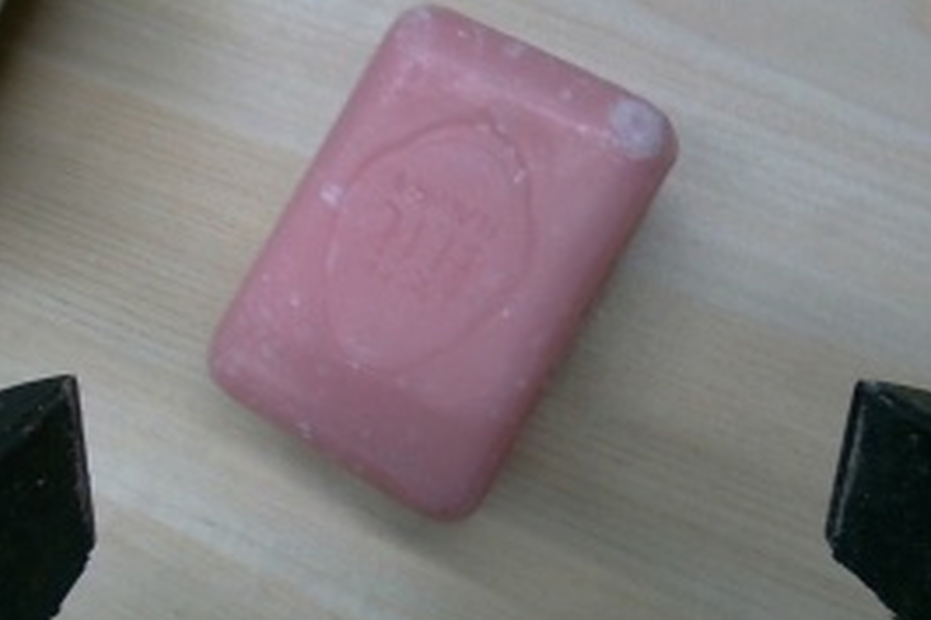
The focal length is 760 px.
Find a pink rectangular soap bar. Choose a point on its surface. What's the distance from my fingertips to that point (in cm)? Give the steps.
Where the fingertips would meet: at (447, 397), depth ≈ 11.2 cm
Pink rectangular soap bar: at (488, 169), depth ≈ 12.1 cm
Forward = object depth - fingertip depth = 12.1 - 11.2 = 0.9 cm
Right of the fingertips ≈ 0.7 cm
Down from the fingertips ≈ -3.6 cm
Straight-line distance = √(forward² + right² + down²) = √(0.9² + 0.7² + (-3.6)²) = 3.8 cm
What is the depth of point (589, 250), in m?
0.118
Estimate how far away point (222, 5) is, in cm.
16.5
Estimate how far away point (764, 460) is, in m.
0.137
